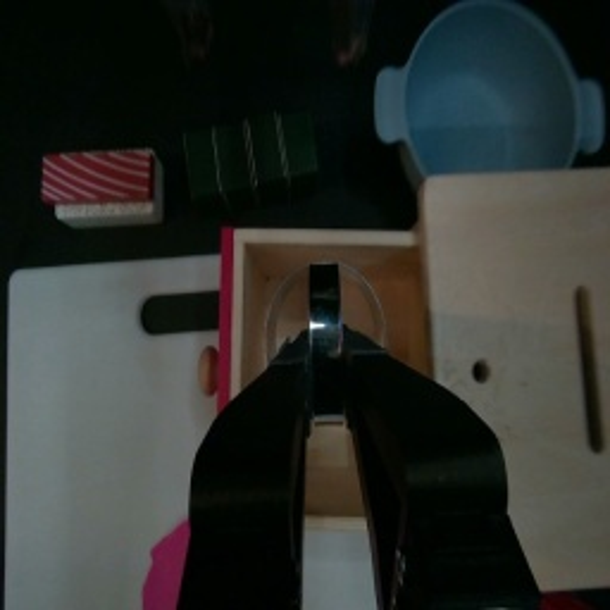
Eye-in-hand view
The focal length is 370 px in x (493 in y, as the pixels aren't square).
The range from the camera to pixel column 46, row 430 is 27.2 cm.
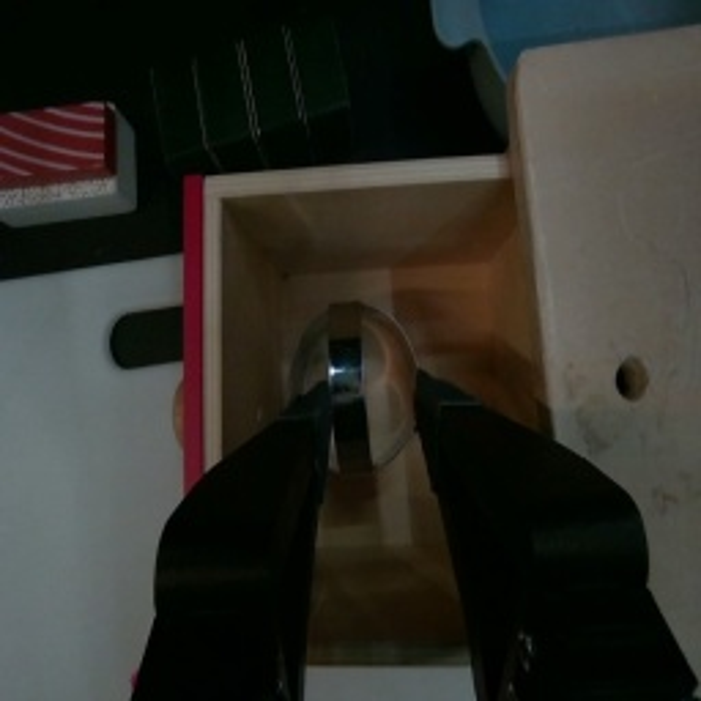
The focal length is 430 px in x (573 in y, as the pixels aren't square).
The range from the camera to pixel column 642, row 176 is 11.8 cm.
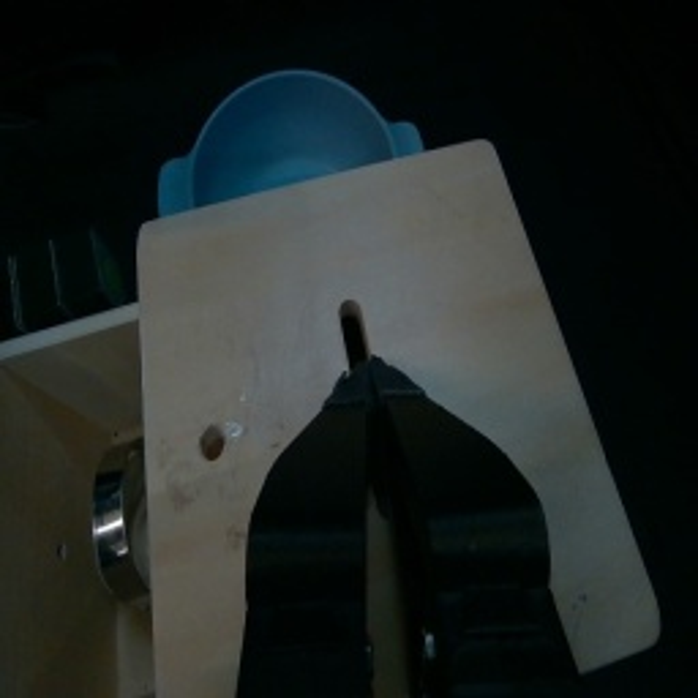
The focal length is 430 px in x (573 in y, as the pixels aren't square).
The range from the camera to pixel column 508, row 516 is 7.2 cm.
